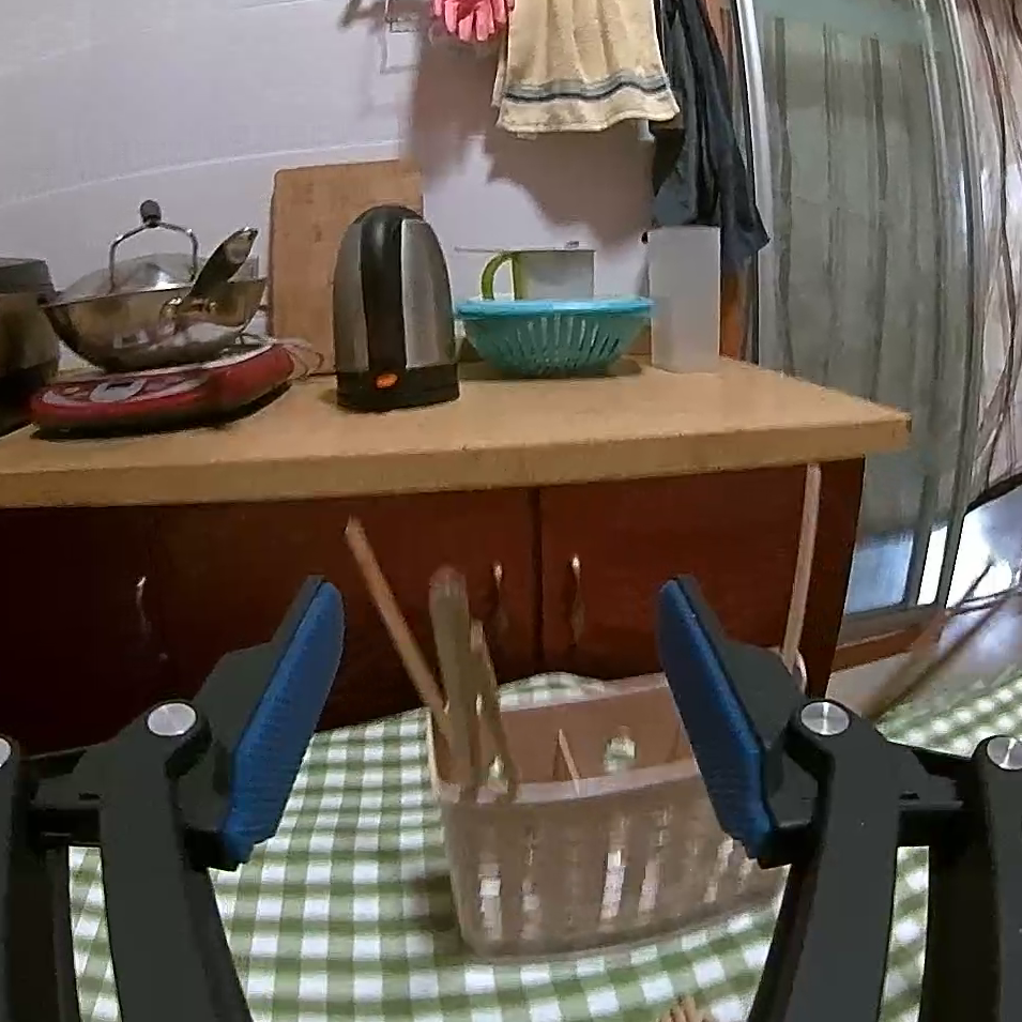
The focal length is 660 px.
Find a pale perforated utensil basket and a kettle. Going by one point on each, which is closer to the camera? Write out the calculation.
Pale perforated utensil basket: pixel (606, 858), depth ≈ 24.4 cm
Kettle: pixel (392, 274), depth ≈ 69.9 cm
Compare the depths: 24.4 < 69.9
Answer: pale perforated utensil basket
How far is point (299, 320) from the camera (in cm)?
104.4
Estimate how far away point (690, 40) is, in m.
0.98
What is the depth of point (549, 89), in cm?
99.0
